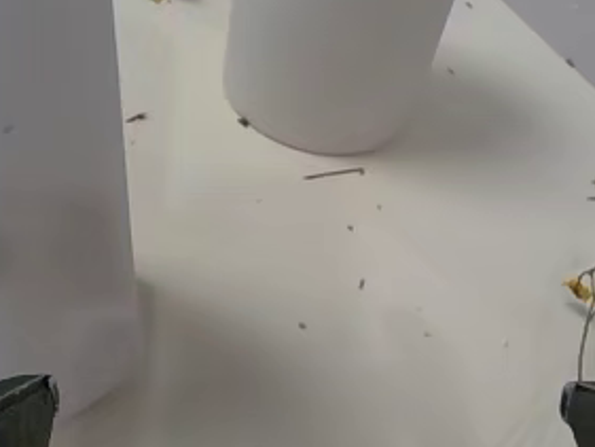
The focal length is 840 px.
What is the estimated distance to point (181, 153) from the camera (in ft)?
1.037

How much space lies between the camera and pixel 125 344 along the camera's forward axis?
0.672ft

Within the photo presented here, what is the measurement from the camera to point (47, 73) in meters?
0.150

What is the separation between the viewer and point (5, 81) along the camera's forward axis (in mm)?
145

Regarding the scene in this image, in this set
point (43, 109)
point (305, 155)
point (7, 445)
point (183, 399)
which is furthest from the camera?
point (305, 155)

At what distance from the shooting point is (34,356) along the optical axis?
180 millimetres

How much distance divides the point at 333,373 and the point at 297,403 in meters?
0.018

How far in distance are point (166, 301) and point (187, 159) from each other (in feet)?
0.232

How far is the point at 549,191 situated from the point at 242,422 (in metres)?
0.170

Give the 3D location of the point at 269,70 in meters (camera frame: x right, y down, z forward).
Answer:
(-0.010, -0.051, 0.291)

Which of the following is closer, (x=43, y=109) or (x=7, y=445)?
(x=7, y=445)

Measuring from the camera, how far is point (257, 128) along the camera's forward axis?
0.315 meters

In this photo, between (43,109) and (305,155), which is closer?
(43,109)

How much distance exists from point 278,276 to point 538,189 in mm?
121

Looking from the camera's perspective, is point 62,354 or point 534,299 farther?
point 534,299

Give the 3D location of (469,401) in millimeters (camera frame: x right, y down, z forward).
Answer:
(54, 56, 262)

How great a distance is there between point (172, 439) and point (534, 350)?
5.05 inches

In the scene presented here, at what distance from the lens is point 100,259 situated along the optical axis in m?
0.183

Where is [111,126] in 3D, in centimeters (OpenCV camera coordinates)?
(-3.9, -2.0, 17.4)

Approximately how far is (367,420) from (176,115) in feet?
0.480

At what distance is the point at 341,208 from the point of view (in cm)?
30.9

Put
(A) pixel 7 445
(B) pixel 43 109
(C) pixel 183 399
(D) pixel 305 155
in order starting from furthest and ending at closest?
(D) pixel 305 155 → (C) pixel 183 399 → (B) pixel 43 109 → (A) pixel 7 445

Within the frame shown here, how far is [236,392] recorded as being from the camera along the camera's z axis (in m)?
0.243
